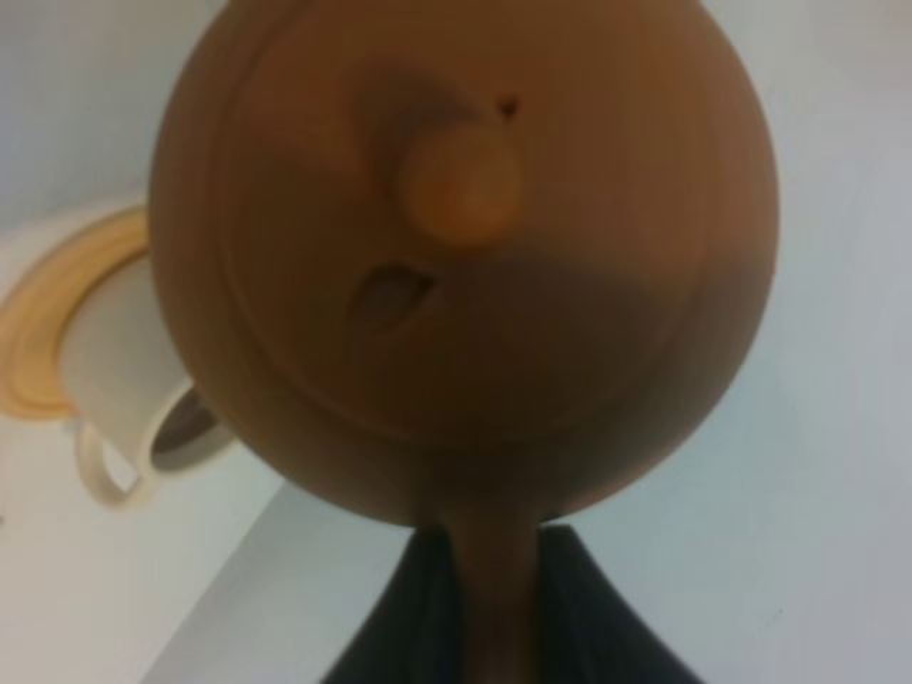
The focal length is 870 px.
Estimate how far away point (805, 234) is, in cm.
36.2
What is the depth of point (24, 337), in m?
0.209
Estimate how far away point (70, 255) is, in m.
0.206
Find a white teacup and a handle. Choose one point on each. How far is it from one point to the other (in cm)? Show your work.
White teacup: at (128, 384), depth ≈ 20.6 cm
Handle: at (96, 478), depth ≈ 23.9 cm
Difference in the image plane ≈ 3.5 cm
Depth difference = 23.9 − 20.6 = 3.3 cm
Distance = √(difference in the image plane² + depth difference²) = √(3.5² + 3.3²) = 4.8 cm
